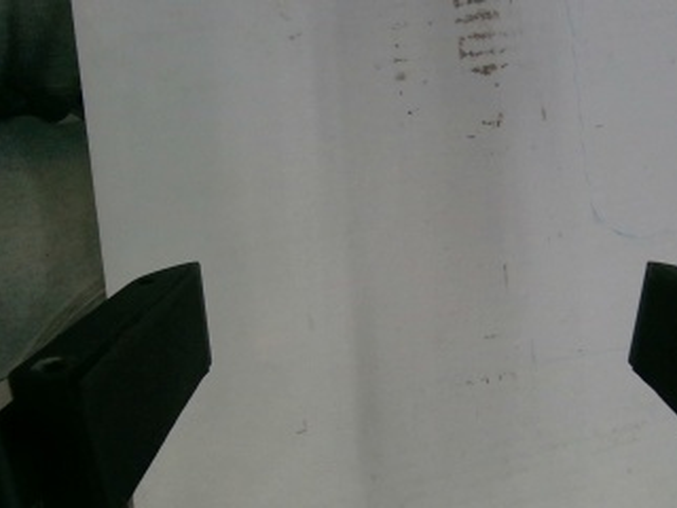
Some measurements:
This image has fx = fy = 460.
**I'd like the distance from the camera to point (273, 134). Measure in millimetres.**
277mm

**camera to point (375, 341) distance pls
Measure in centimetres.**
28.2cm

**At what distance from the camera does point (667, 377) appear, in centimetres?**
8.4cm

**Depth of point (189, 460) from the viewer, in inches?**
10.9in

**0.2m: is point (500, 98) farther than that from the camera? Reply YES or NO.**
YES

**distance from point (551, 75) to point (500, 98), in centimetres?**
3.8cm

